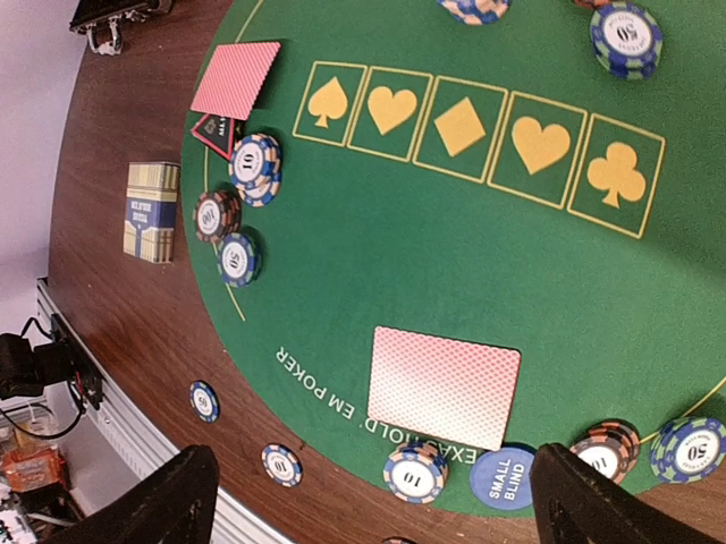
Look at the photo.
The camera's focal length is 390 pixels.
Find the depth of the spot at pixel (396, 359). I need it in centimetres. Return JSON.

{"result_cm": 22.9}

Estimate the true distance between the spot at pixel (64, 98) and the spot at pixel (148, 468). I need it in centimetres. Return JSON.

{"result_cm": 60.5}

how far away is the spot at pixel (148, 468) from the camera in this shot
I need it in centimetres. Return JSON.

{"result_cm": 39.7}

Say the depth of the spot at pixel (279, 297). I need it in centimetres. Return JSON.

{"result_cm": 26.6}

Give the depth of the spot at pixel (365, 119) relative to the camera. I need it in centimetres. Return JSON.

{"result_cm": 22.5}

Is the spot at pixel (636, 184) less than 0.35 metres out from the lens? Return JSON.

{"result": true}

